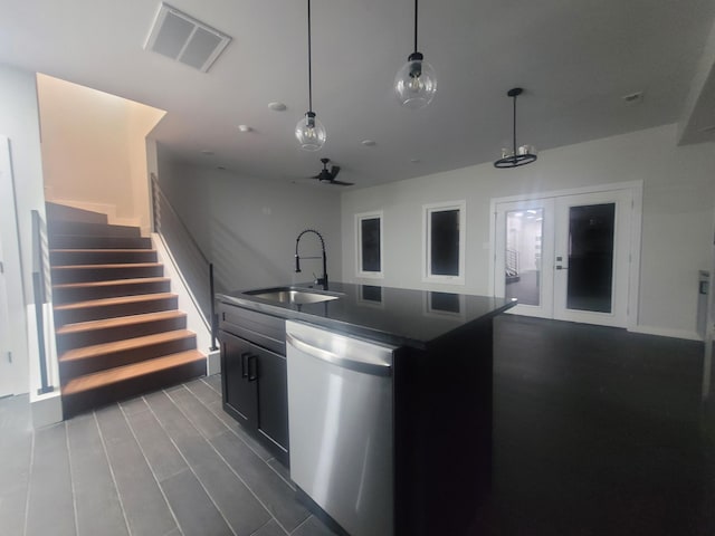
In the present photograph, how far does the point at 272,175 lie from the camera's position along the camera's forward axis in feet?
18.8

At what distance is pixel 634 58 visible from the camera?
225cm

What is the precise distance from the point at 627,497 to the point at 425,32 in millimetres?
2966

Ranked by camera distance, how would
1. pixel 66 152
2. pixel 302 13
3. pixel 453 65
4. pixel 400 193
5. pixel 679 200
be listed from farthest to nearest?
pixel 400 193, pixel 66 152, pixel 679 200, pixel 453 65, pixel 302 13

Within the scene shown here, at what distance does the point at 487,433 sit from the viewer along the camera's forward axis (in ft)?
4.72

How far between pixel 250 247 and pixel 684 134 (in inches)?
254

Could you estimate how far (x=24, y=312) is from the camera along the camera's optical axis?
2.37 meters

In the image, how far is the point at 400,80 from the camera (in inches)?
61.4

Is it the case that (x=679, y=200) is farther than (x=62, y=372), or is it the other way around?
(x=679, y=200)

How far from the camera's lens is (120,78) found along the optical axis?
246cm

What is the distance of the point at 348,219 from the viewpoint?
7.41 metres

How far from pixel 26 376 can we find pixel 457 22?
4.46 metres

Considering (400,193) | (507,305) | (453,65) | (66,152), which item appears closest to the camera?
(507,305)

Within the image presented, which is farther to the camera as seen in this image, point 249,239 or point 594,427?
point 249,239

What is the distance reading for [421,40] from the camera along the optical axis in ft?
6.72

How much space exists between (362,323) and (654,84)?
3692mm

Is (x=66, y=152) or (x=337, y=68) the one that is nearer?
(x=337, y=68)

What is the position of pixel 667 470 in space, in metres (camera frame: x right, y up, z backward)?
(1.70, -1.11, -1.55)

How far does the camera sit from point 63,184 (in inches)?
170

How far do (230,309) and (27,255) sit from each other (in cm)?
195

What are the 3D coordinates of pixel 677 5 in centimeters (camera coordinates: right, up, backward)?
(199, 164, -176)

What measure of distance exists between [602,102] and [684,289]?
2622 millimetres

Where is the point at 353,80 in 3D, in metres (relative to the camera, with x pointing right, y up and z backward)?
(-0.04, 1.69, -2.55)
